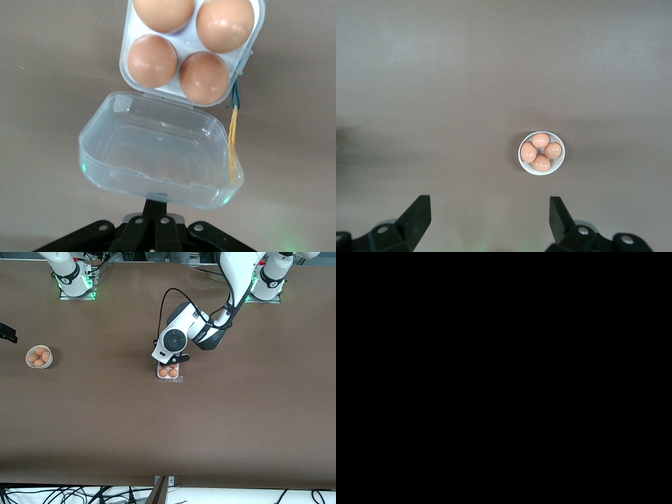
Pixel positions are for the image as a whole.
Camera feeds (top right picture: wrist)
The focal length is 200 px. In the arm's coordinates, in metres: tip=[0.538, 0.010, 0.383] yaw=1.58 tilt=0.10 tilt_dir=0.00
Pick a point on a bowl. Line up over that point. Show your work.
Bowl: at (541, 153)
Spot straight below the gripper: (499, 117)
Offset right in the image: about 0.111 m
Offset up in the image: about -0.095 m
Image right, in the arm's axes = (cos(yaw), sin(yaw)) = (cos(1.58), sin(1.58)) = (-0.009, 1.000)
Image up, in the arm's axes = (-sin(yaw), cos(yaw)) = (-1.000, -0.009)
Move = offset right * image right + offset up * image up = 0.111 * (-0.009, 1.000) + (-0.095) * (-1.000, -0.009) = (0.094, 0.112) m
Goal = tip + move = (0.538, 0.010) + (0.094, 0.112) = (0.632, 0.122) m
Length of the move = sqrt(0.094^2 + 0.112^2) = 0.146 m
Already lined up (within 0.02 m)? 0.146 >= 0.02, so no
